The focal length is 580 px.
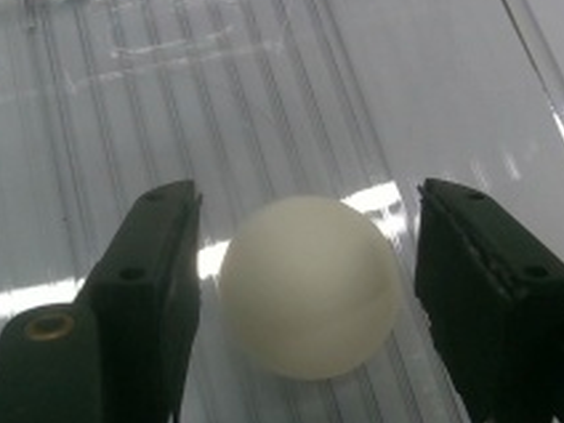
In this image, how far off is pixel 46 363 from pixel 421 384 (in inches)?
4.50

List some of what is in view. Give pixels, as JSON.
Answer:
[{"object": "white ball", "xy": [312, 285]}]

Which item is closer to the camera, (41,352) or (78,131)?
(41,352)

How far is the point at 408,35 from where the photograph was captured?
18.4 centimetres

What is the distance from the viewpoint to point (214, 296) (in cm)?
15.3

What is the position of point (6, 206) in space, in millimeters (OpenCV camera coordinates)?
(-76, -1, 155)

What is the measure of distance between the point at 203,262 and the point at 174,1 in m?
0.082

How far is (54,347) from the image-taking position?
0.066 metres

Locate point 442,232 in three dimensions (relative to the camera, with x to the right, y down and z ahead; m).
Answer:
(0.025, 0.003, 0.090)

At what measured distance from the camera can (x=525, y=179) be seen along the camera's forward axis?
0.577ft

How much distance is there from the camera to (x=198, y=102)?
169 mm

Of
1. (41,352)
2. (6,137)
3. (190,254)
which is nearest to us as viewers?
(41,352)

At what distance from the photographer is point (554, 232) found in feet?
0.566

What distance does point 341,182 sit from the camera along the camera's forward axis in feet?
0.551

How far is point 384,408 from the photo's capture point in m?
0.152

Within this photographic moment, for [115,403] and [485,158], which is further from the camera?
[485,158]

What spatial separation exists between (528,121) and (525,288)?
0.408 ft
